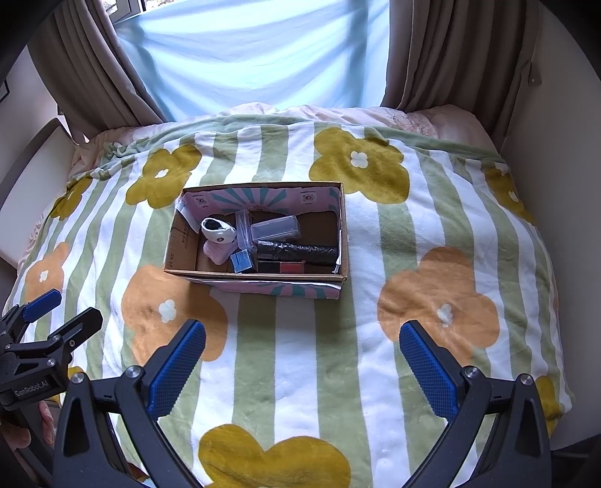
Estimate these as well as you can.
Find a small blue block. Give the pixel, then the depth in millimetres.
column 240, row 261, 422 millimetres

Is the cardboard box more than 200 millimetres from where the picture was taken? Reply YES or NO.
YES

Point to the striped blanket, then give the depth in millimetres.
column 432, row 210, 432 millimetres

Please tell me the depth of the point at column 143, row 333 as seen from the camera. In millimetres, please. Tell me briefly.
The point at column 143, row 333 sits 389 millimetres from the camera.

